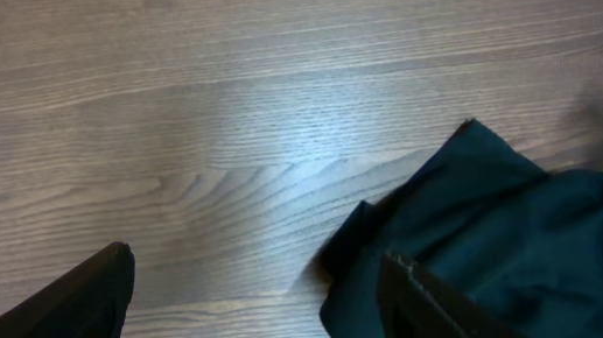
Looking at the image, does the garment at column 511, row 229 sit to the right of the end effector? yes
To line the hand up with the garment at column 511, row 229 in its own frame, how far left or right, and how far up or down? right by 24.2 cm and down by 17.1 cm
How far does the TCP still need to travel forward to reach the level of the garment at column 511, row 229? about 21.0 cm
